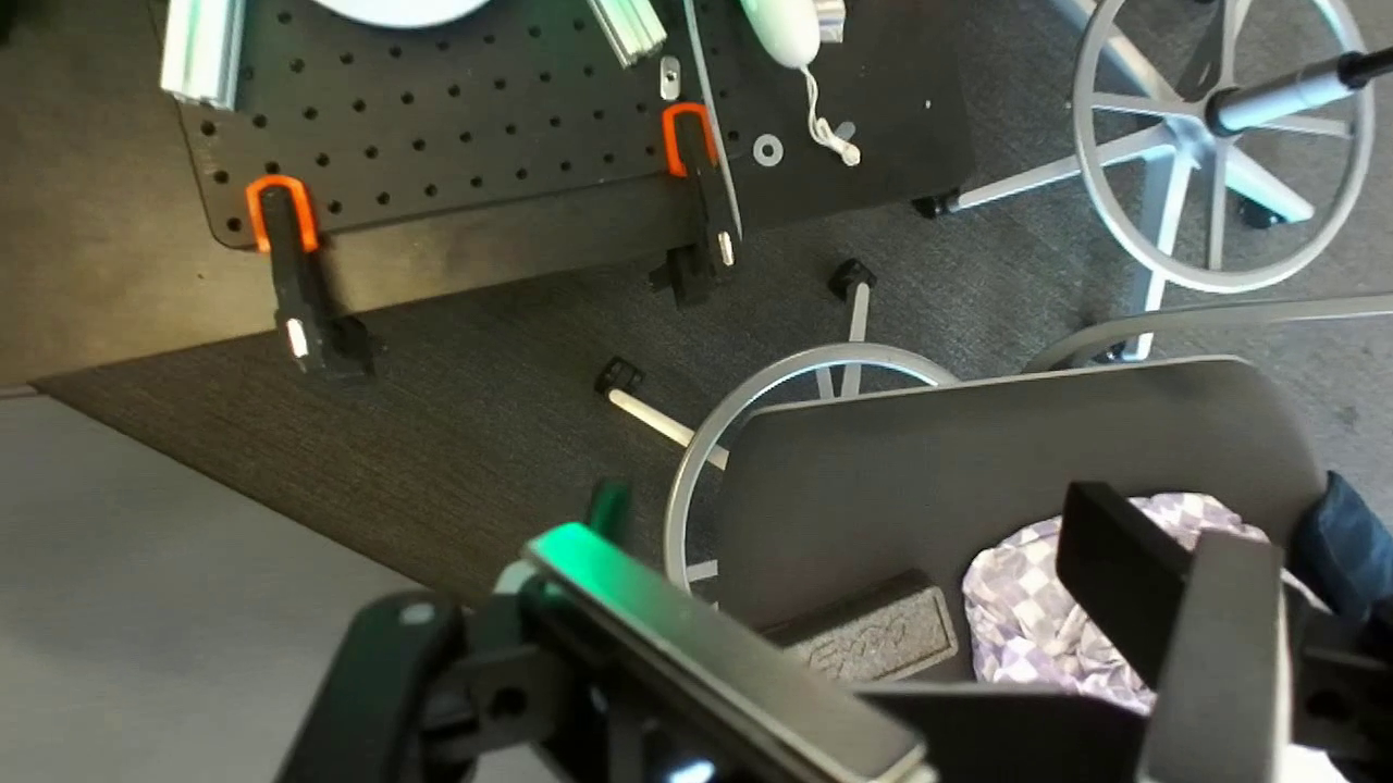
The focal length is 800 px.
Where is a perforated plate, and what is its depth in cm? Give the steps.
Pixel: (485, 110)
Opposite edges: (186, 135), (615, 60)
Size in pixels = sqrt((615 - 186)**2 + (135 - 60)**2) = 436 px
True size ~ 24.1 cm
Distance from the camera = focal length * true size / size in pixels = 800 * 24.1 / 436 = 44.2 cm
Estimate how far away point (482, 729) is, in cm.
10.8
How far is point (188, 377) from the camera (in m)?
1.14
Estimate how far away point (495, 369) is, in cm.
124.6
